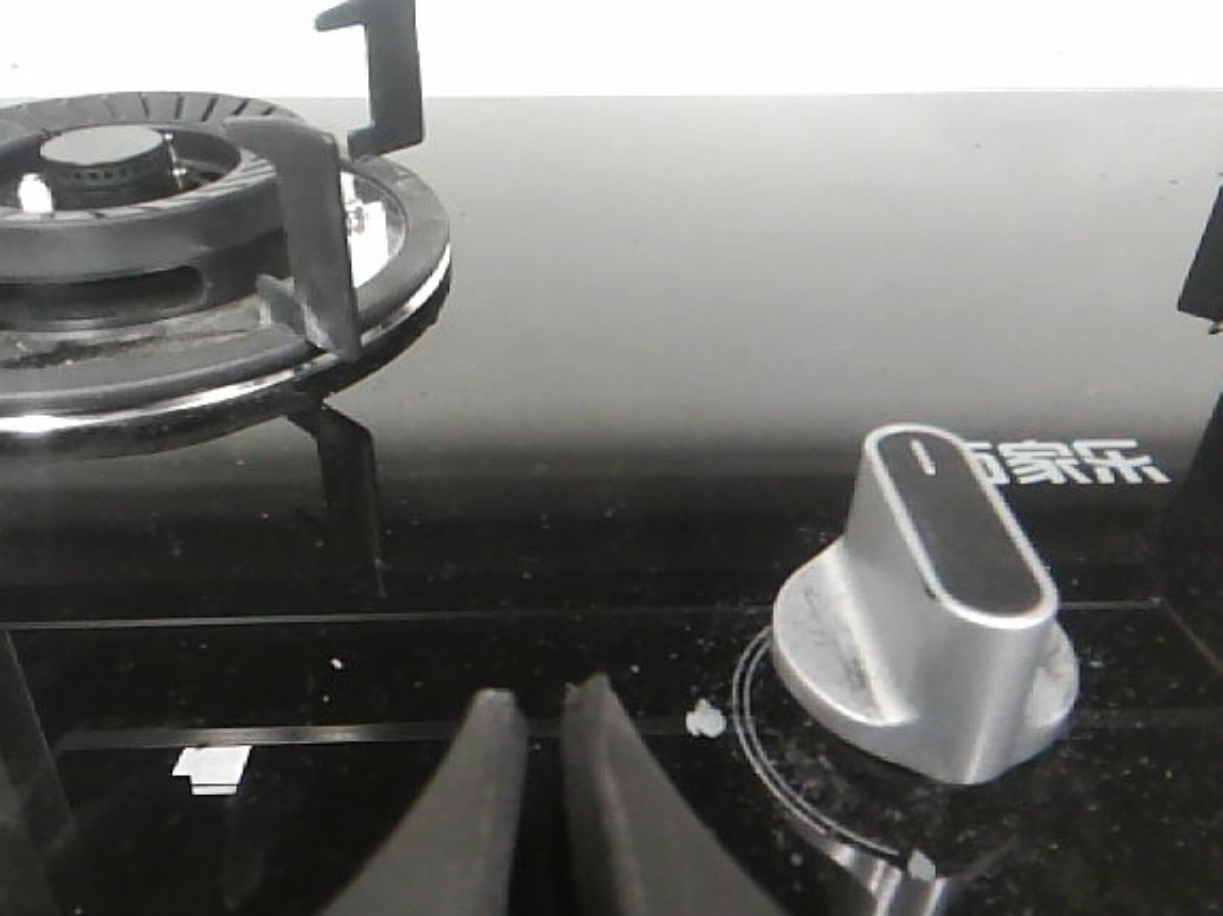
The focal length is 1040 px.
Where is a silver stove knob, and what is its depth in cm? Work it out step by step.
Pixel: (927, 618)
Edge pixels: (869, 752), (1008, 507)
Span in the image = √((1008 - 869)² + (752 - 507)²) = 282 px
Physical span ≈ 3.8 cm
Distance from the camera = focal length × physical span / span in the image = 1040 × 3.8 / 282 = 14.0 cm
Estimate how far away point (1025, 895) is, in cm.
13.8
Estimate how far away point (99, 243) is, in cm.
25.5
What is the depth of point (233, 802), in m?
0.153
